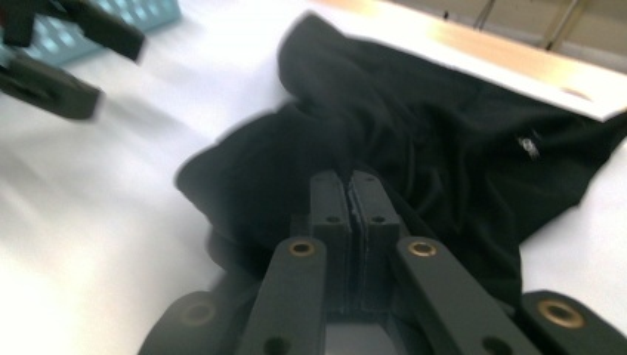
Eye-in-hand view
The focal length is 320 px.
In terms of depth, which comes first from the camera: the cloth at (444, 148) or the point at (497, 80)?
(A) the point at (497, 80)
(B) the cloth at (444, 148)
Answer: B
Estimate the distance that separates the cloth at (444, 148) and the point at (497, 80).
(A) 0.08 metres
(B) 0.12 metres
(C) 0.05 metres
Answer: B
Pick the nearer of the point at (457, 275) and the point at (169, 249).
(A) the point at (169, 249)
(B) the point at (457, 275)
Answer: B
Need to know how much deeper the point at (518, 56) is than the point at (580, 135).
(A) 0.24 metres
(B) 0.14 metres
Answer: B
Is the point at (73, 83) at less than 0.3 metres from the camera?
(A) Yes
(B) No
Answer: A
